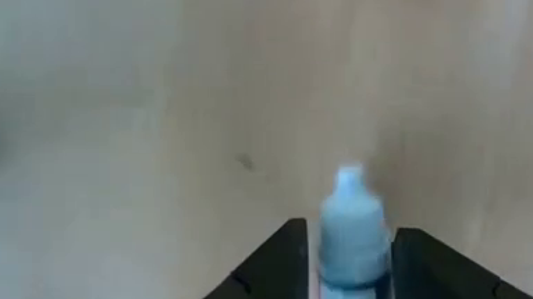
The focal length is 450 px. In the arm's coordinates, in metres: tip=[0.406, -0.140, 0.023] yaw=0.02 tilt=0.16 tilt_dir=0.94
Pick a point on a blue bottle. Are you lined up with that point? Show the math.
Blue bottle: pixel (352, 262)
Spot straight below the gripper: (355, 242)
Error right in the picture ≈ -0.003 m
Error up in the picture ≈ -0.001 m
Picture right, in the arm's axes = (cos(yaw), sin(yaw)) = (cos(0.02), sin(0.02)) = (1.000, 0.020)
Picture up, in the arm's axes = (-sin(yaw), cos(yaw)) = (-0.020, 1.000)
Move = error right × picture right + error up × picture up = -0.003 × (1.000, 0.020) + (-0.001) × (-0.020, 1.000) = (-0.003, -0.001) m
Goal = tip + move = (0.406, -0.140) + (-0.003, -0.001) = (0.403, -0.141) m
Distance to move = √((-0.003)² + (-0.001)²) = 0.003 m
Lined up (within 0.02 m)? 0.003 < 0.02, so yes
